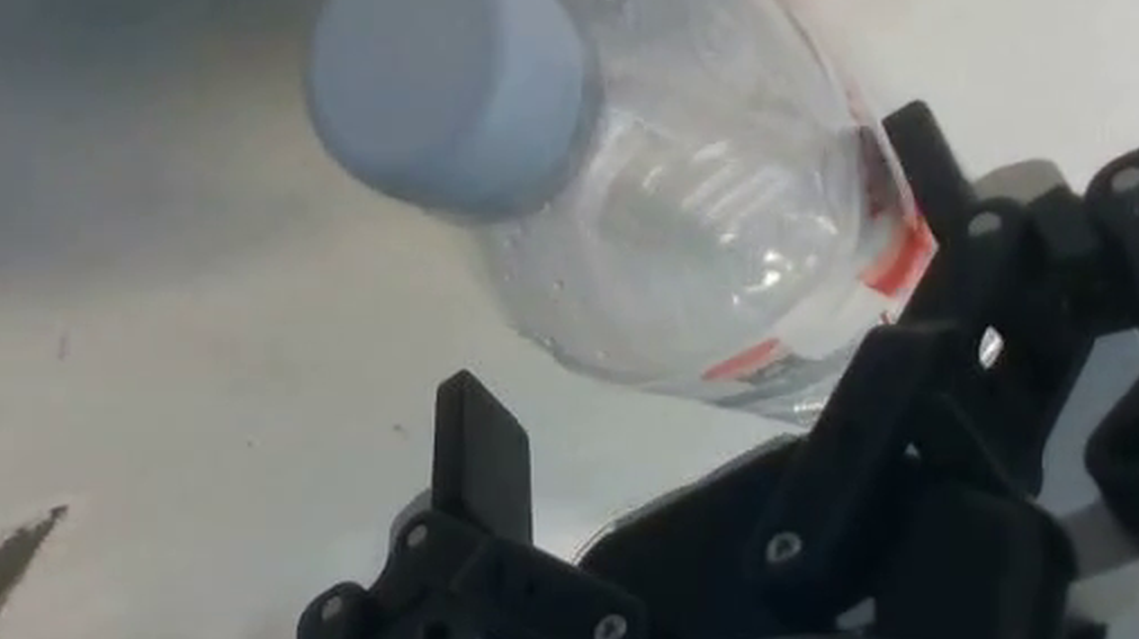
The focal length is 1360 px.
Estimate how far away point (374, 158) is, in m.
0.164
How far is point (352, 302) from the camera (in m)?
0.312
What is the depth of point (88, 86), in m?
0.199
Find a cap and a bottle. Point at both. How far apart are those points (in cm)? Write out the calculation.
Cap: at (451, 59), depth ≈ 15.7 cm
Bottle: at (685, 205), depth ≈ 19.2 cm
Difference in the image plane ≈ 3.3 cm
Depth difference = 19.2 - 15.7 = 3.5 cm
Straight-line distance = √(difference in the image plane² + depth difference²) = √(3.3² + 3.5²) = 4.8 cm
